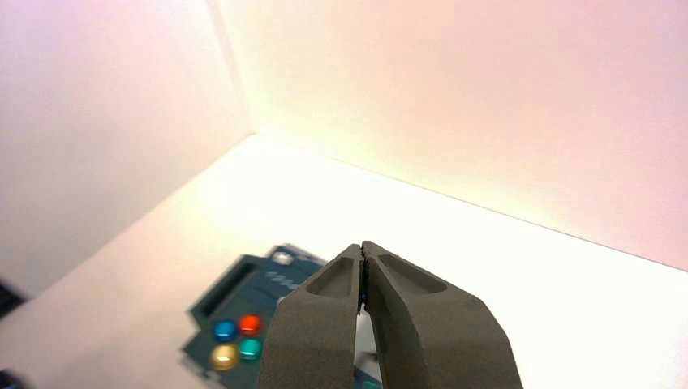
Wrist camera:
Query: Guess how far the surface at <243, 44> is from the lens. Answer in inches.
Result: 30.7 inches.
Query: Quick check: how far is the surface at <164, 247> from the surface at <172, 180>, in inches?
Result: 7.3 inches.
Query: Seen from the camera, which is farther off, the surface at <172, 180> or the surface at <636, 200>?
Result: The surface at <172, 180>.
